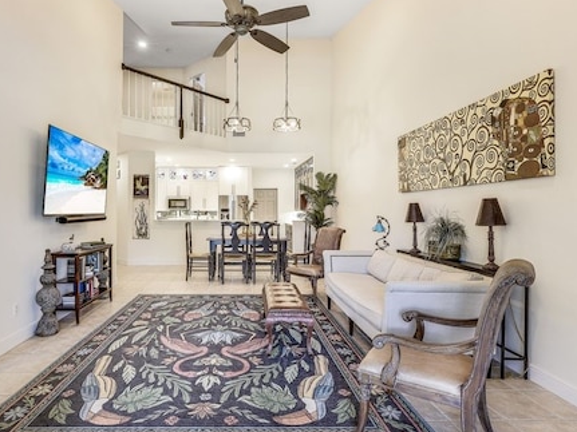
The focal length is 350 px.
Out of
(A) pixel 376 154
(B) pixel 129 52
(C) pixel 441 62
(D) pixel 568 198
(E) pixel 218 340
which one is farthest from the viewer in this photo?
(B) pixel 129 52

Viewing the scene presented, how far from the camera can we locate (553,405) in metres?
2.69

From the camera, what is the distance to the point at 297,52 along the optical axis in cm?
717

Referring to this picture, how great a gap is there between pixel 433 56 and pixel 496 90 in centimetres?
116

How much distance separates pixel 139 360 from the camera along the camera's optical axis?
2.94 m

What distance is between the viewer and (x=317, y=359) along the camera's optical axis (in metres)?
3.18

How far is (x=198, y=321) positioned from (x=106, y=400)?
1714 mm

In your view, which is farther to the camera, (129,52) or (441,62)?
(129,52)

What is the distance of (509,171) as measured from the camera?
3.21 metres

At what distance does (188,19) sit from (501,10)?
4655 millimetres

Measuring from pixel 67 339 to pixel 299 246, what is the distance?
5.47 meters

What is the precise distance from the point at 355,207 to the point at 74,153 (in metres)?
4.56

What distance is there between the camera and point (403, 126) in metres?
4.93

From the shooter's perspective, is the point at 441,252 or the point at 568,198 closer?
the point at 568,198

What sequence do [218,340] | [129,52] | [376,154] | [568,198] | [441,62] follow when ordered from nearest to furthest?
[568,198] → [218,340] → [441,62] → [376,154] → [129,52]

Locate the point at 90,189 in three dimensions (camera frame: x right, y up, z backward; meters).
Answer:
(-2.61, 0.35, -4.23)

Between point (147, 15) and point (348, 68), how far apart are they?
366 centimetres

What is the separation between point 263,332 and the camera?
377 cm

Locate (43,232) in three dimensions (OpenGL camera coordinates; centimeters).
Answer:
(-276, -18, -356)

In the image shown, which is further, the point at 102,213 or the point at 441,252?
the point at 102,213

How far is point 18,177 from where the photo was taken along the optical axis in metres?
3.10

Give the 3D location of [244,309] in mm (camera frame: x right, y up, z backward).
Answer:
(-610, -1222, -4527)

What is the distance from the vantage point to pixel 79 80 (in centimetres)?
414
